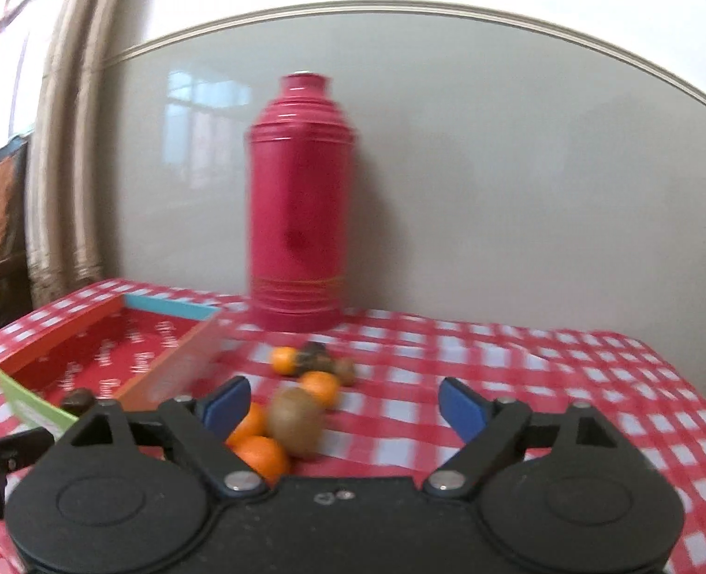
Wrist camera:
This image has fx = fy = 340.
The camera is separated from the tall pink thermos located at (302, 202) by 15.9 inches.
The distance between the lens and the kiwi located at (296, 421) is 9.4 inches.
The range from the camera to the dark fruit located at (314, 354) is 14.1 inches.
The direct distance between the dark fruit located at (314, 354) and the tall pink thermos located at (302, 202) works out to 7.0 inches.
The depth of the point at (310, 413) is 9.7 inches.
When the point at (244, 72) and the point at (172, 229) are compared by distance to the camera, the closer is the point at (244, 72).
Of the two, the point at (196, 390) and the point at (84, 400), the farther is the point at (196, 390).
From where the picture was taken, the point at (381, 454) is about 10.5 inches away.
